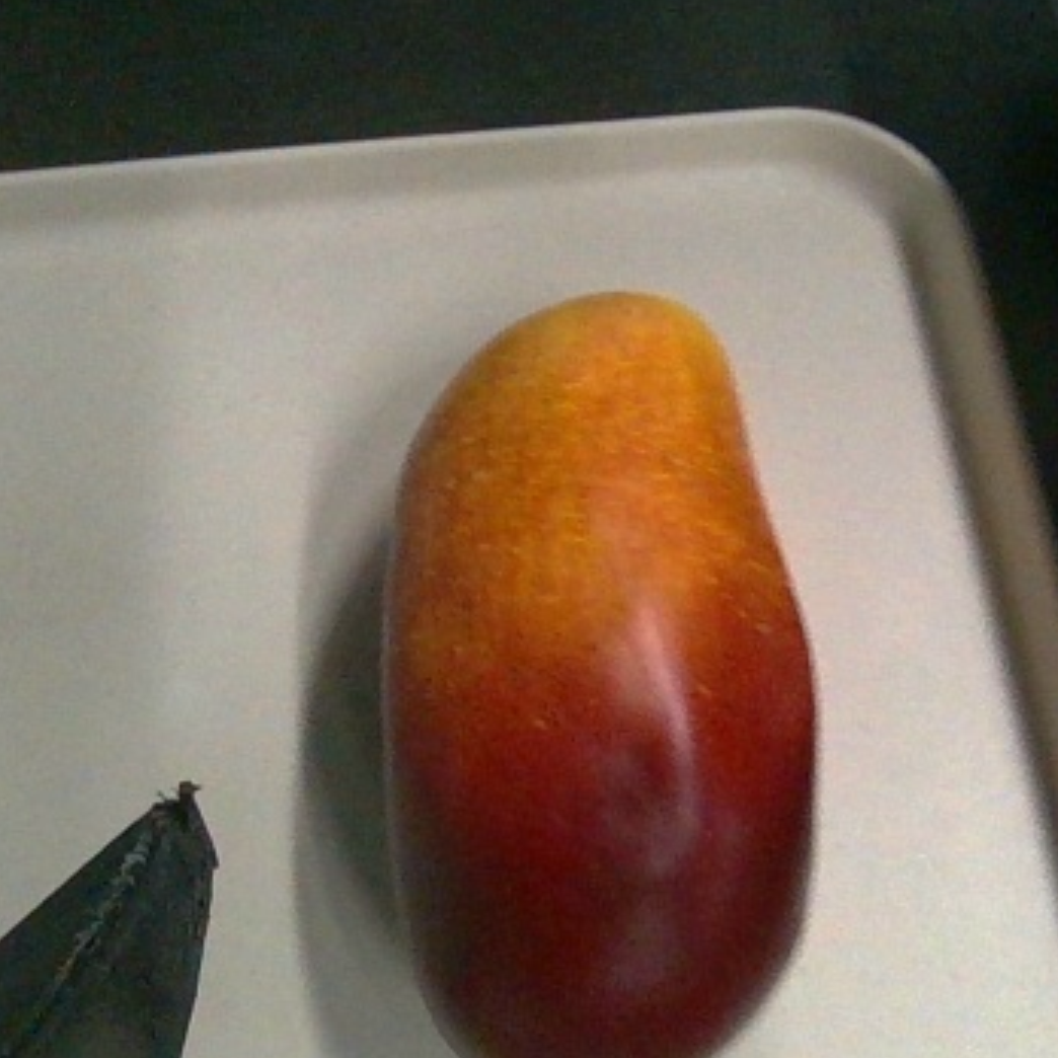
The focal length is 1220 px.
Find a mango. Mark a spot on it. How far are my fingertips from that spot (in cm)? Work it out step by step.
Where the fingertips would meet: pixel (696, 845), depth ≈ 10.0 cm
Mango: pixel (597, 700), depth ≈ 14.2 cm
Forward = object depth − fingertip depth = 14.2 − 10.0 = 4.2 cm
Right of the fingertips ≈ -0.8 cm
Down from the fingertips ≈ -0.7 cm
Total distance = √(forward² + right² + down²) = √(4.2² + (-0.8)² + (-0.7)²) = 4.3 cm
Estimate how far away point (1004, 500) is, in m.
0.213
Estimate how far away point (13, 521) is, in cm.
22.0
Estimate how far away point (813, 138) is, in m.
0.242
